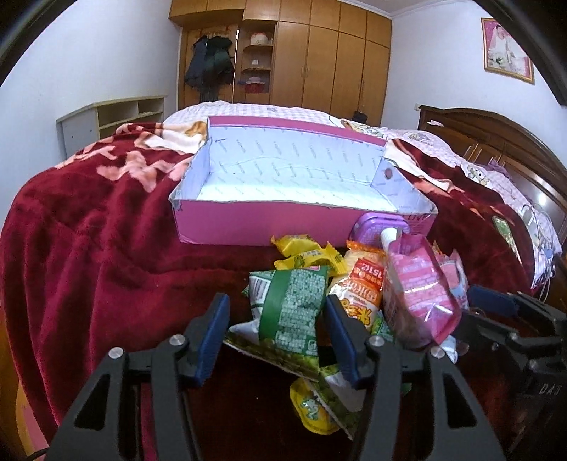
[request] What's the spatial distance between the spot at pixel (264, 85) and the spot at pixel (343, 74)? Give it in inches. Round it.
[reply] Around 43 inches.
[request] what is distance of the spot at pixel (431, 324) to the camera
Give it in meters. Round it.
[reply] The depth is 0.08 meters.
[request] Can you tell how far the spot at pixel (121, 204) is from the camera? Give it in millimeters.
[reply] I'd say 199 millimeters.
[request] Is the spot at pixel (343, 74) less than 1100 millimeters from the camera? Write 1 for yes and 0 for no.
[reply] 0
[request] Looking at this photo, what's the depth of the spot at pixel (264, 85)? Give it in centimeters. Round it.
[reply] Approximately 244 centimeters.
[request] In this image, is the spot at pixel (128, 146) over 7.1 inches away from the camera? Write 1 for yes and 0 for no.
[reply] 1
